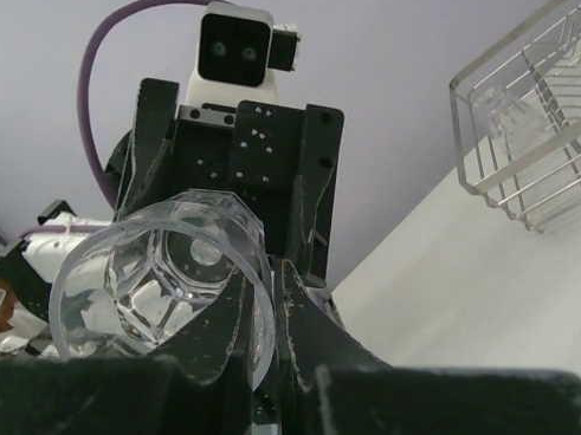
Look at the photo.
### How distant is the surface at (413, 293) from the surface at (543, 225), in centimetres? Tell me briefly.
Best guess: 17.8 centimetres.

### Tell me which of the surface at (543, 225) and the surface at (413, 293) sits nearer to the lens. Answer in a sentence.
It looks like the surface at (543, 225) is nearer.

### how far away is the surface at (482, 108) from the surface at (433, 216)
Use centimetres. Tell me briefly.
Estimated: 17.0 centimetres.

